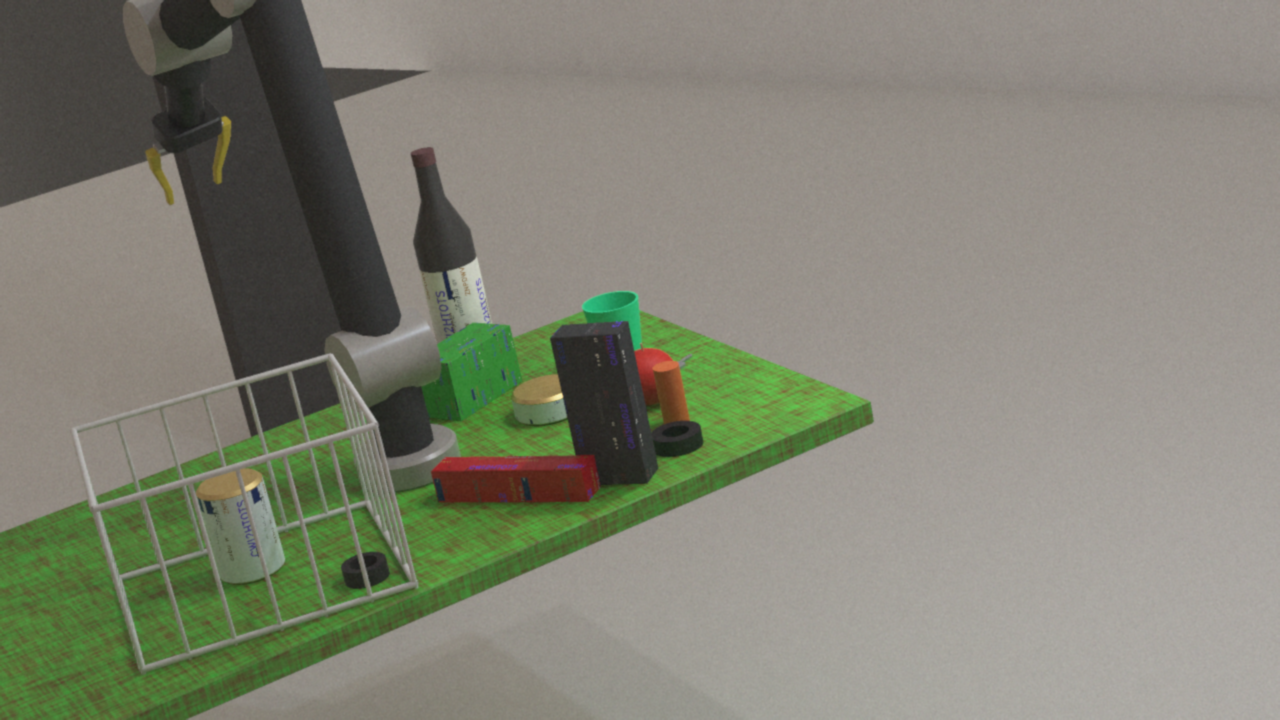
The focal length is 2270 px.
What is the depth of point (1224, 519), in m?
3.547
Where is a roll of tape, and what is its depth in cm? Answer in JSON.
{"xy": [677, 438], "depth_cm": 259.0}
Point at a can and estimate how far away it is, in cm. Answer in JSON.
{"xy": [236, 527], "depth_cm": 246.0}
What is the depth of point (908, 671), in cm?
329.7
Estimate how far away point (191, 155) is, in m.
4.302
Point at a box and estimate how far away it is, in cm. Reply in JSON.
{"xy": [472, 371], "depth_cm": 282.9}
